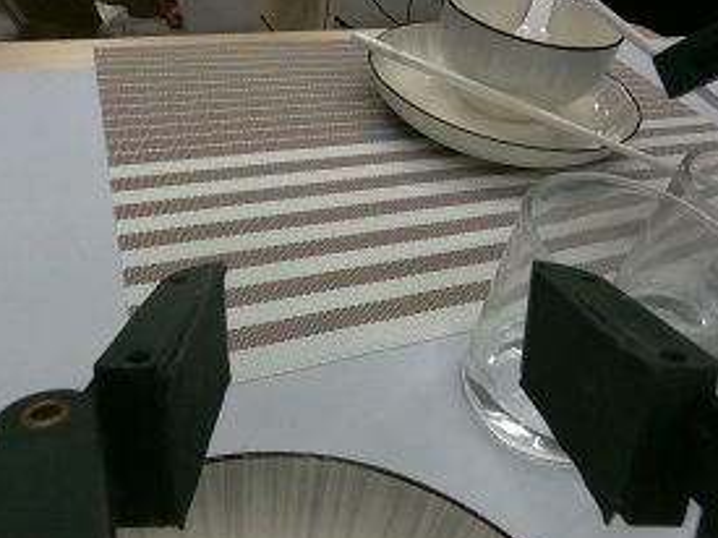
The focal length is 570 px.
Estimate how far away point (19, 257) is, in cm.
24.7
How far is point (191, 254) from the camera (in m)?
0.263
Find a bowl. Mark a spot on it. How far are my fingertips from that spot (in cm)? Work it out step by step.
Where the fingertips would meet: at (378, 299), depth ≈ 11.4 cm
Bowl: at (549, 71), depth ≈ 32.8 cm
Forward = object depth − fingertip depth = 32.8 − 11.4 = 21.4 cm
Right of the fingertips ≈ 11.8 cm
Down from the fingertips ≈ -11.8 cm
Total distance = √(forward² + right² + down²) = √(21.4² + 11.8² + (-11.8)²) = 27.1 cm
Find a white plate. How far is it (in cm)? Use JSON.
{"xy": [439, 124], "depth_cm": 32.7}
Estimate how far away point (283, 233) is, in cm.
28.2
